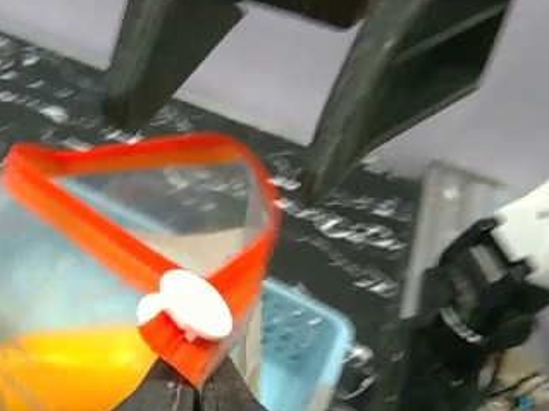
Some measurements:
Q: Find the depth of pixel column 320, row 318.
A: 52.2 cm
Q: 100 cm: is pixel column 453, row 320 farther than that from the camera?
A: no
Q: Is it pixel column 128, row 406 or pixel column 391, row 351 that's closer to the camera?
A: pixel column 128, row 406
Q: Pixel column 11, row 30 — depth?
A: 82.2 cm
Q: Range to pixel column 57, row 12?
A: 84.9 cm
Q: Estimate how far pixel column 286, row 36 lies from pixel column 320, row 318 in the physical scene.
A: 39.0 cm
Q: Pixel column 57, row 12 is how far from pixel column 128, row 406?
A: 83.6 cm
